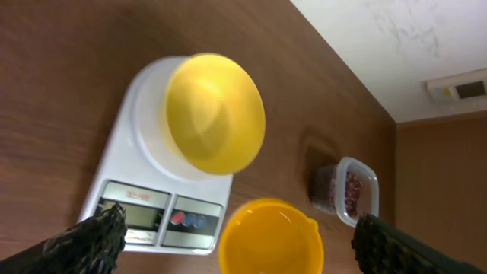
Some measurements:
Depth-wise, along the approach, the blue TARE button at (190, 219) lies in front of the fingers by 140mm.
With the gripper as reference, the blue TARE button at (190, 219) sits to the left.
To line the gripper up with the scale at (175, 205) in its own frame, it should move 74mm left and 112mm down.
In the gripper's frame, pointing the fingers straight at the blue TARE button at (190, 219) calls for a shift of 60mm left and 135mm down.
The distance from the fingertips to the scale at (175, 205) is 192mm.
